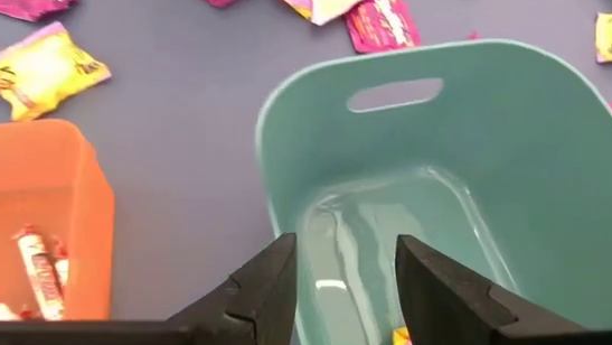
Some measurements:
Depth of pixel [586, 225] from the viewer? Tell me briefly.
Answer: 20.1 centimeters, roughly.
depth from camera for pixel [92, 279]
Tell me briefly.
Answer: Maybe 20.5 centimeters.
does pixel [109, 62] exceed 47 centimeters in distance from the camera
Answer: No
